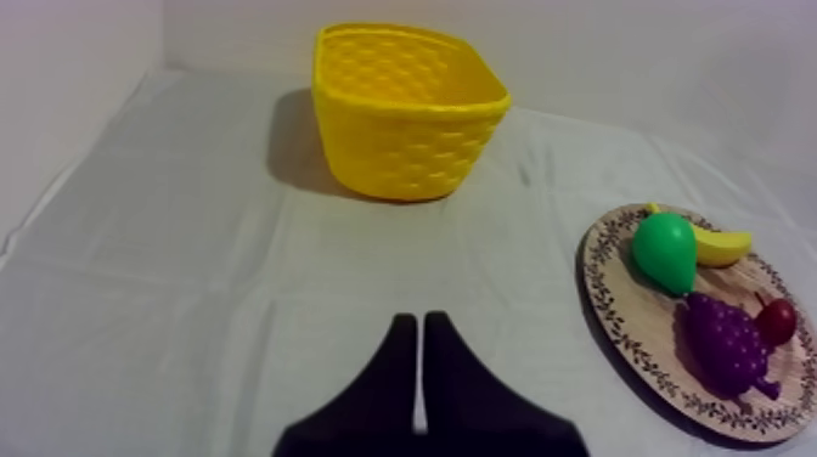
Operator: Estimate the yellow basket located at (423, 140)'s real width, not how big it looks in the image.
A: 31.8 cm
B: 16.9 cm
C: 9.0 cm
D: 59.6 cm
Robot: B: 16.9 cm
